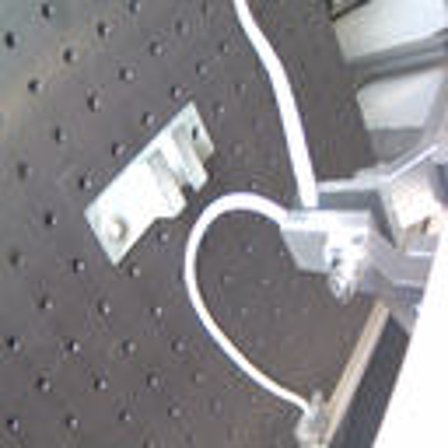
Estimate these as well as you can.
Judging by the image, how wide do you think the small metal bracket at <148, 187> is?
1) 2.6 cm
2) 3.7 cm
2)
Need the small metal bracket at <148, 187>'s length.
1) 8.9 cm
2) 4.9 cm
1)
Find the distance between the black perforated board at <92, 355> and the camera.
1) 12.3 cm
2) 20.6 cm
2)
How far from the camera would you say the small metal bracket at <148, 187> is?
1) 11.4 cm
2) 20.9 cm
2)
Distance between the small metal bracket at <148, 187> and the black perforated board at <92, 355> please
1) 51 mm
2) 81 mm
2)
